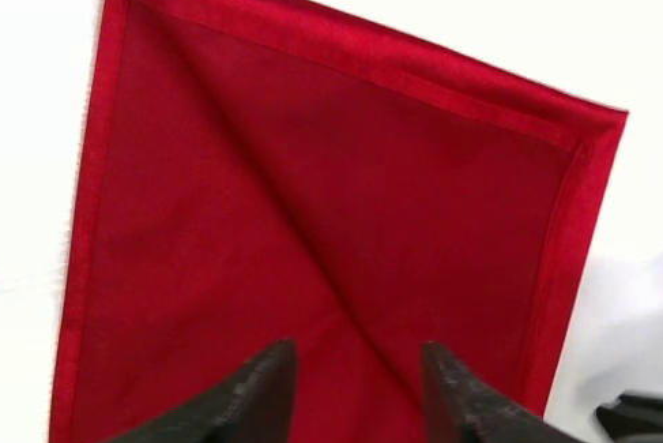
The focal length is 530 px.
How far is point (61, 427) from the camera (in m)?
0.23
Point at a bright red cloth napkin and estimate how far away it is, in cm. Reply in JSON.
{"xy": [321, 179], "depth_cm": 23.2}
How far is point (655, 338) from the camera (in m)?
0.33
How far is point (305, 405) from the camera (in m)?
0.26
